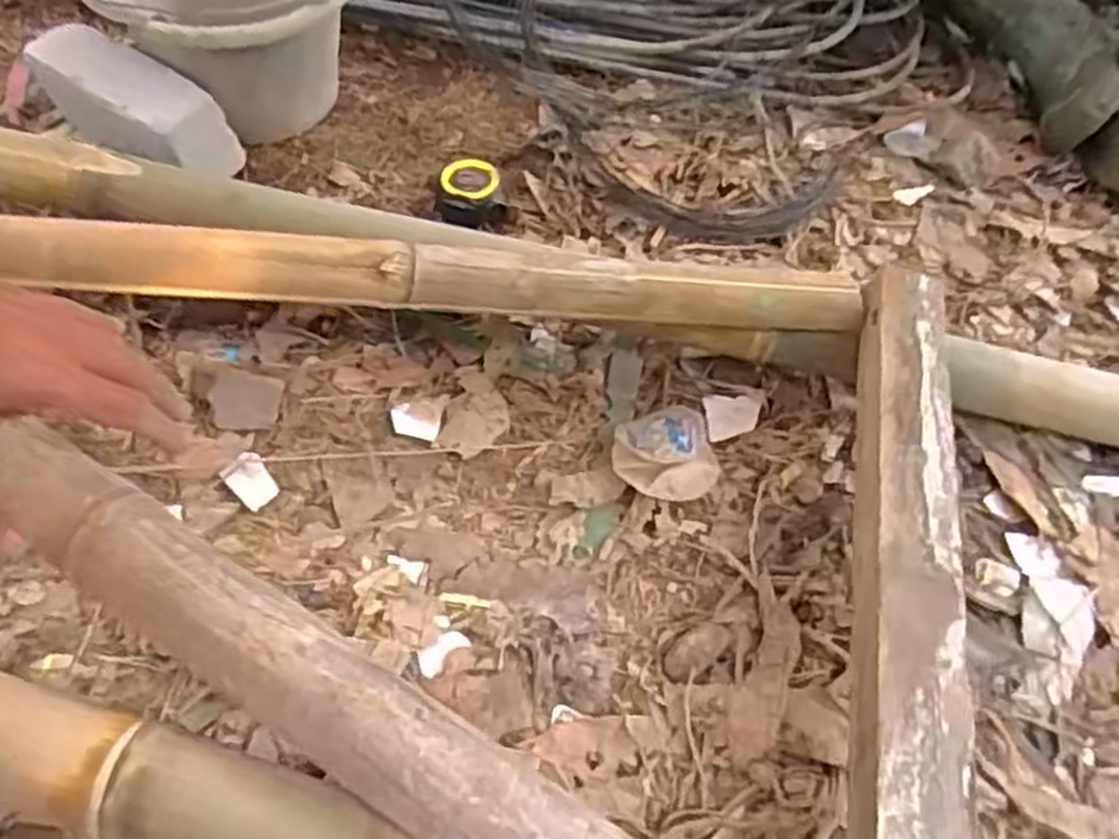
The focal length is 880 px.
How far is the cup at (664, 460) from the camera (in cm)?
70.0
